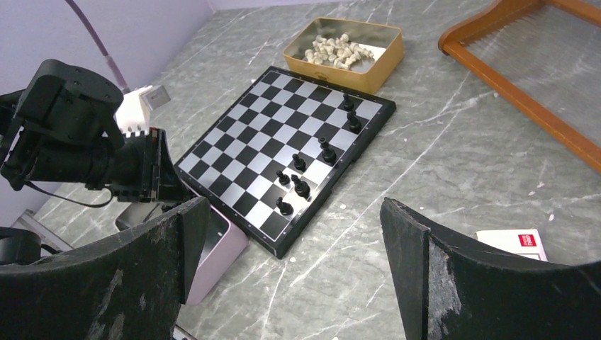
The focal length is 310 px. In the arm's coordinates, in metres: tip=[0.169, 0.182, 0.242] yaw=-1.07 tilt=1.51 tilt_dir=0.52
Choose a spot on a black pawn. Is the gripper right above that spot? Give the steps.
Black pawn: pixel (328, 154)
Going straight down, the gripper lands at: (372, 309)
Gap right in the image ≈ -0.031 m
Gap up in the image ≈ 0.201 m
Image right, in the arm's axes = (cos(yaw), sin(yaw)) = (cos(-1.07), sin(-1.07)) = (0.480, -0.877)
Image up, in the arm's axes = (-sin(yaw), cos(yaw)) = (0.877, 0.480)
Move = gap right × image right + gap up × image up = -0.031 × (0.480, -0.877) + 0.201 × (0.877, 0.480) = (0.161, 0.124) m
New position = tip + move = (0.169, 0.182) + (0.161, 0.124) = (0.330, 0.306) m
Length of the move = √(0.161² + 0.124²) = 0.203 m
Lined up (within 0.02 m)? 0.203 ≥ 0.02, so no
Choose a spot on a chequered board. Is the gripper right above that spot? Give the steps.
Chequered board: pixel (286, 112)
Going straight down, the gripper lands at: (372, 309)
Gap right in the image ≈ -0.103 m
Gap up in the image ≈ 0.313 m
Image right, in the arm's axes = (cos(yaw), sin(yaw)) = (cos(-1.07), sin(-1.07)) = (0.480, -0.877)
Image up, in the arm's axes = (-sin(yaw), cos(yaw)) = (0.877, 0.480)
Move = gap right × image right + gap up × image up = -0.103 × (0.480, -0.877) + 0.313 × (0.877, 0.480) = (0.225, 0.241) m
New position = tip + move = (0.169, 0.182) + (0.225, 0.241) = (0.394, 0.423) m
Length of the move = √(0.225² + 0.241²) = 0.330 m
Lined up (within 0.02 m)? 0.330 ≥ 0.02, so no
